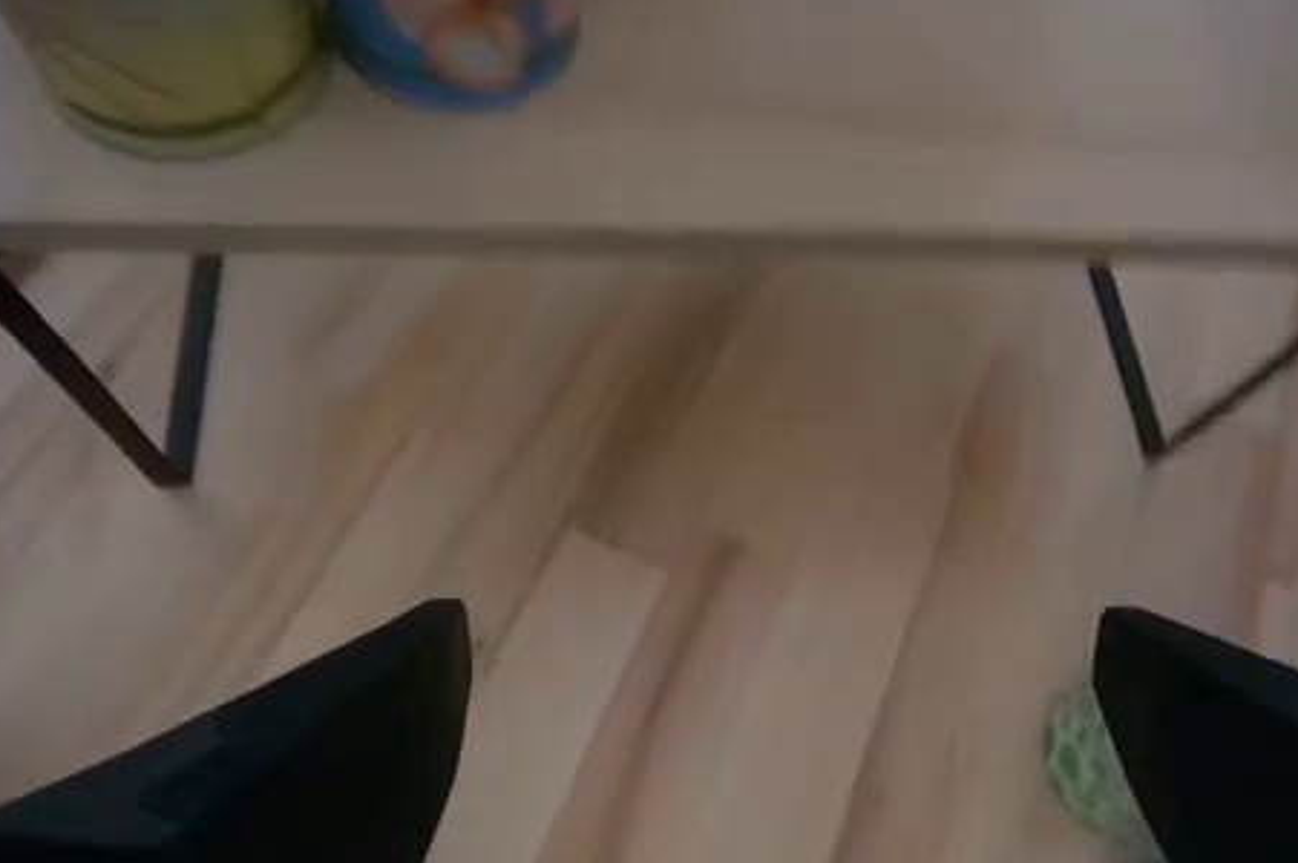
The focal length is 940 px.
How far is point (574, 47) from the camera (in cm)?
25.3
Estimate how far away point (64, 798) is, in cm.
6.0
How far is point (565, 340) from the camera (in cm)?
38.9
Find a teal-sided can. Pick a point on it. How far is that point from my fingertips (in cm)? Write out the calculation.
Where the fingertips would meet: at (806, 657), depth ≈ 11.0 cm
Teal-sided can: at (456, 35), depth ≈ 22.2 cm
Ahead = object depth - fingertip depth = 22.2 - 11.0 = 11.2 cm
Right of the fingertips ≈ -7.3 cm
Down from the fingertips ≈ -12.9 cm
Distance = √(ahead² + right² + down²) = √(11.2² + (-7.3)² + (-12.9)²) = 18.6 cm
